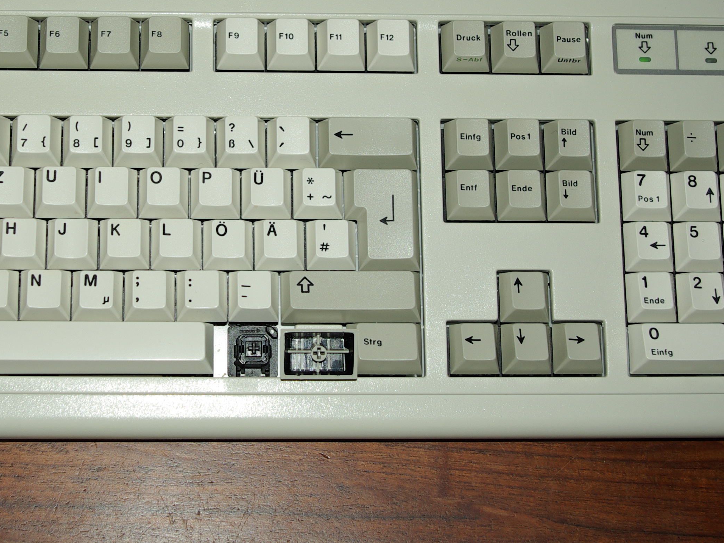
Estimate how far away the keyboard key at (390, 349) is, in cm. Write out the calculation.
Edge pixels: (355, 349), (421, 349)
True span ≈ 2.4 cm
Apparent span = 421 - 355 = 66 px
Focal length ≈ 1580 px
Distance from the camera = focal length × true span / apparent span = 1580 × 2.4 / 66 = 57.5 cm
